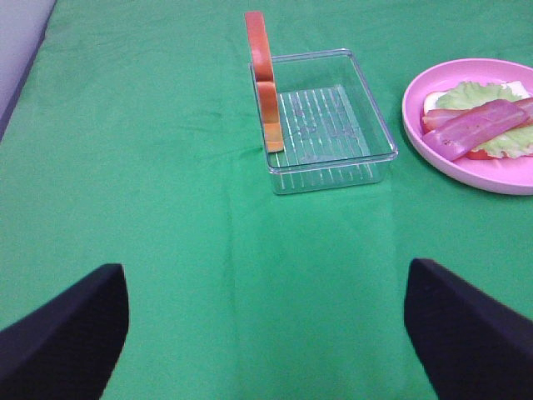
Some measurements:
Is the plate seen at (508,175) left or right of the gripper, and by how much?
Answer:
26.3 centimeters to the right
Along the gripper's forward direction, how far do the fingertips have left to the plate?
Answer:
Approx. 31.0 centimeters
